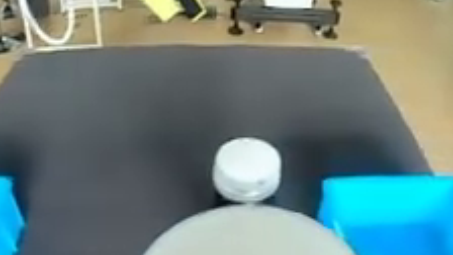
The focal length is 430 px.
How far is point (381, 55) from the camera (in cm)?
248.8
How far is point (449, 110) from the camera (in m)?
2.12
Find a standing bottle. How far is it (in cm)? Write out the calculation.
Location: (247, 168)
Endpoints: (213, 171), (282, 171)
Span in pixels = 282 - 213 = 69 px
Physical span ≈ 4.1 cm
Depth = focal length × physical span / span in pixels = 430 × 4.1 / 69 = 25.6 cm
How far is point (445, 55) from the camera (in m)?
2.61
